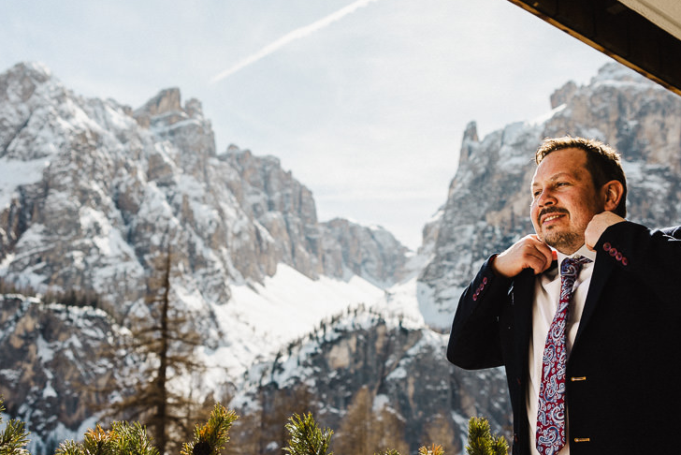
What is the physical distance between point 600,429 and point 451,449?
2659 inches

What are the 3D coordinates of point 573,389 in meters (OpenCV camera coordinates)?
(0.52, 0.36, 1.27)

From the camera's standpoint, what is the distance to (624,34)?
2.00 metres

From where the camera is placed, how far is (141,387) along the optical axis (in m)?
13.6

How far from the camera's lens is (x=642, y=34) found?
6.83 feet

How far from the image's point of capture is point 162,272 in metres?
15.4

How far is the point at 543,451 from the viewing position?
133 cm

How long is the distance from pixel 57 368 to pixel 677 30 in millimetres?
91212

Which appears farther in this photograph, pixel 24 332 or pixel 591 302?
pixel 24 332

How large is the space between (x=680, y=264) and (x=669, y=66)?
4.29 feet

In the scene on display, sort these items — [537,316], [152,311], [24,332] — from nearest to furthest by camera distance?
[537,316]
[152,311]
[24,332]

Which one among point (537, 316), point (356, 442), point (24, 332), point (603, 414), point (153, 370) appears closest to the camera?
point (603, 414)

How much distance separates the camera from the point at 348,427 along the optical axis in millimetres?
41862

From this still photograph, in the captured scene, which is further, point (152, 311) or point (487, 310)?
point (152, 311)

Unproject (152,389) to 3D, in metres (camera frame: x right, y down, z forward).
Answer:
(-3.90, 3.38, 12.25)

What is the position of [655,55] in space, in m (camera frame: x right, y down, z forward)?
(1.19, -0.65, 2.12)

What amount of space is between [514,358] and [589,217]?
1.37 feet

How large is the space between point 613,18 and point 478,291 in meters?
1.14

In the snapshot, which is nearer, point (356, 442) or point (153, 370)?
point (153, 370)

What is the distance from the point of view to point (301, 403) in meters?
25.2

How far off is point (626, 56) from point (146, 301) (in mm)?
13432

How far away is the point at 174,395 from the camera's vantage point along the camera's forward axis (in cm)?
1217

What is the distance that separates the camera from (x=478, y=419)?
8.01 ft
